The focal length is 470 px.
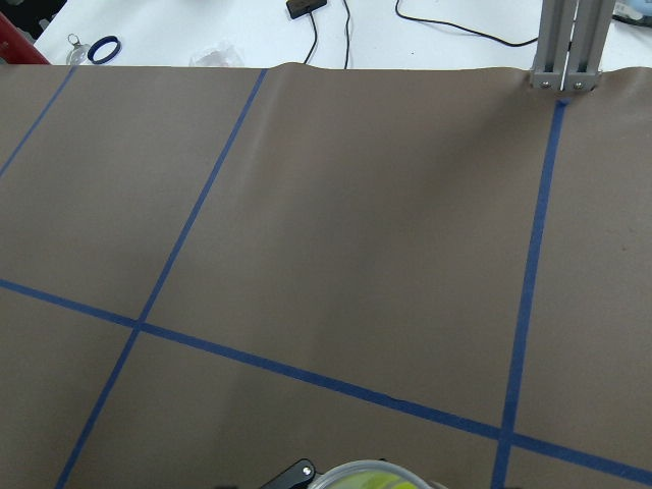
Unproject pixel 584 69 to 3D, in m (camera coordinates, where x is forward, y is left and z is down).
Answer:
(0.492, -0.271, -0.182)

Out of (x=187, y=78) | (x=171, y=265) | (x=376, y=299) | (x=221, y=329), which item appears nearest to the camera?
(x=376, y=299)

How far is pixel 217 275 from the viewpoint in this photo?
543 mm

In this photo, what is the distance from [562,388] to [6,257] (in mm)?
706

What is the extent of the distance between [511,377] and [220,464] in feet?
0.912

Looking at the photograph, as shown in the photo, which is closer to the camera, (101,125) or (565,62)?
(565,62)

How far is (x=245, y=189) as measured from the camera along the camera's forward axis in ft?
1.945

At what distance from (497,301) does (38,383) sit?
0.517 metres

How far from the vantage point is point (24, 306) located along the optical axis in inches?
23.82

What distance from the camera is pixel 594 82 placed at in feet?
1.634

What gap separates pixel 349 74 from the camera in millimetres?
633

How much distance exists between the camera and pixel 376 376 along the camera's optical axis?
0.439 meters

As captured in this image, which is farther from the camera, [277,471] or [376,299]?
[376,299]

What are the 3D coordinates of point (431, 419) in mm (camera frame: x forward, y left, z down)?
(408, -91, 153)

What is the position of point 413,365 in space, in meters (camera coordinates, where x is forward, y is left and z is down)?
(0.434, -0.080, 0.113)

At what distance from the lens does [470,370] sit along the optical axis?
41.7 cm

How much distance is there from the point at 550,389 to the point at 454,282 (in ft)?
0.406

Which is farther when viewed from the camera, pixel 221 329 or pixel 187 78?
pixel 187 78

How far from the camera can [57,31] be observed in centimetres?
114.5

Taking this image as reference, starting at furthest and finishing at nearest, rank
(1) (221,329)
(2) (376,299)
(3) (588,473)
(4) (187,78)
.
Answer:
1. (4) (187,78)
2. (1) (221,329)
3. (2) (376,299)
4. (3) (588,473)

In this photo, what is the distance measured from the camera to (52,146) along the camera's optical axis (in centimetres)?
74.6

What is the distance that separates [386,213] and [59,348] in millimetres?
417

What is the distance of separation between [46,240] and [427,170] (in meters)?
0.522
